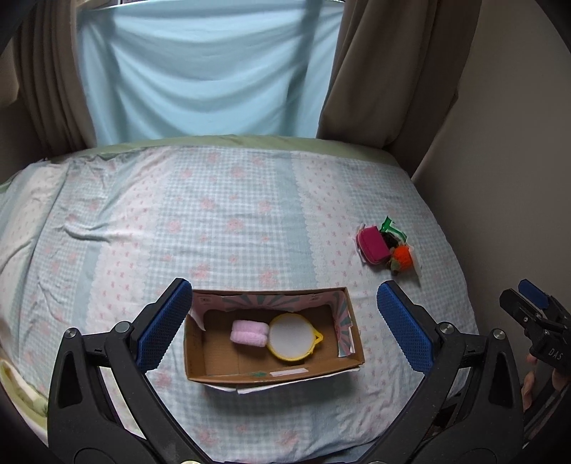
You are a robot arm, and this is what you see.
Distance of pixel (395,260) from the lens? 54.3 centimeters or so.
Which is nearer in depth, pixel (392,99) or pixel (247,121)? It's pixel (392,99).
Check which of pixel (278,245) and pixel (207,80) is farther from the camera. It's pixel (207,80).
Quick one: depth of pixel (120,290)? Maybe 41.0 centimeters.
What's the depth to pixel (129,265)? The camera is 45.5 centimeters from pixel (129,265).
